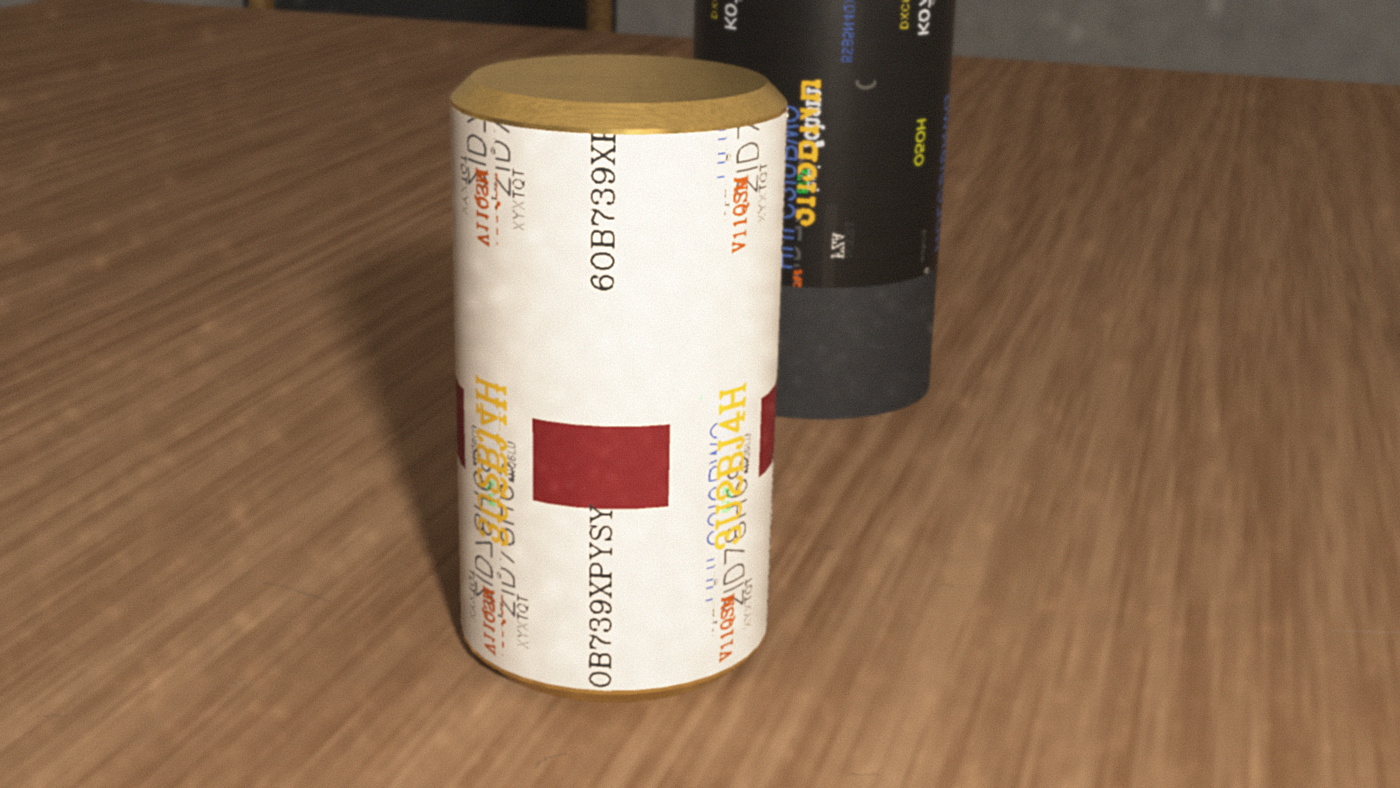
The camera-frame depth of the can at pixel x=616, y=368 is 33.8 cm.
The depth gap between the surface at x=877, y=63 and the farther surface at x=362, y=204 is 27.4 cm.
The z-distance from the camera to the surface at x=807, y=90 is 49.7 cm.
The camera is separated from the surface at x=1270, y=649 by 39.5 cm.
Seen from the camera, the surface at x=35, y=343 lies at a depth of 57.8 cm.
